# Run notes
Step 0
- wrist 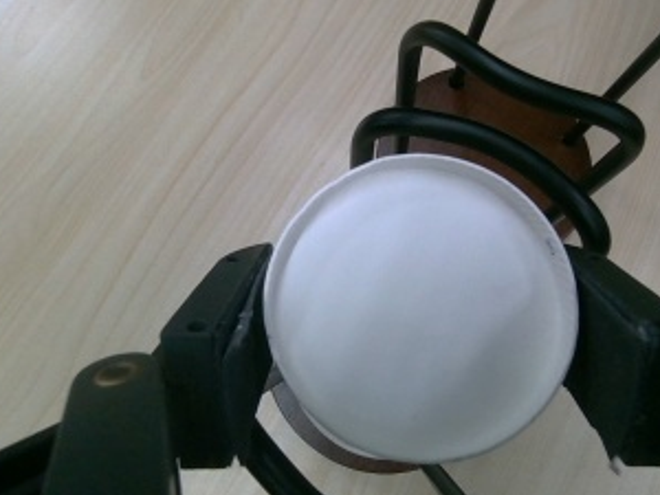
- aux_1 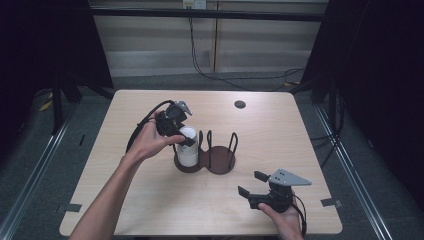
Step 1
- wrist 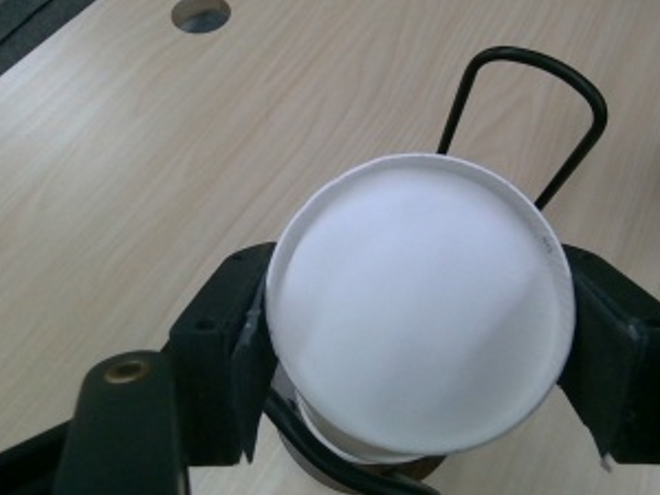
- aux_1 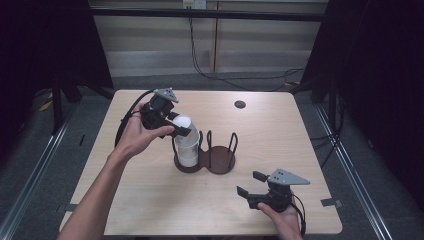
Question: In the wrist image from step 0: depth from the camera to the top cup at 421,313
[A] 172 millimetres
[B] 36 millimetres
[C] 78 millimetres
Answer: [C] 78 millimetres

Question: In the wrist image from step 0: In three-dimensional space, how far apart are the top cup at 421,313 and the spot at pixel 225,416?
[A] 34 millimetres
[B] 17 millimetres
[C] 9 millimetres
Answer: [A] 34 millimetres

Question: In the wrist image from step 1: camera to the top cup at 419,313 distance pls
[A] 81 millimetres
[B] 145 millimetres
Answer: [A] 81 millimetres

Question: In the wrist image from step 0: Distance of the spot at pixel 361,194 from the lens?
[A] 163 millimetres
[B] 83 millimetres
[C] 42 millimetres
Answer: [B] 83 millimetres

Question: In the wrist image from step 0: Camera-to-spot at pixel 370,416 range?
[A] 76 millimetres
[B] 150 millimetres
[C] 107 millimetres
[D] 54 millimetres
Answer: [A] 76 millimetres

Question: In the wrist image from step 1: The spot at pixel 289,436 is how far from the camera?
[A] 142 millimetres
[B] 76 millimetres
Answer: [A] 142 millimetres

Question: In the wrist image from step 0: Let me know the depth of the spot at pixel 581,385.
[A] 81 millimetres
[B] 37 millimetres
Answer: [A] 81 millimetres

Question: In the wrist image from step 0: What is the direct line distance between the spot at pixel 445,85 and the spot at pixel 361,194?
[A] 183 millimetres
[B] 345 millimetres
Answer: [A] 183 millimetres

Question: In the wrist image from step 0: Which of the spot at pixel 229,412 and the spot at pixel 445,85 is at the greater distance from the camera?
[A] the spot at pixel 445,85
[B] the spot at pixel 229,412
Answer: [A] the spot at pixel 445,85

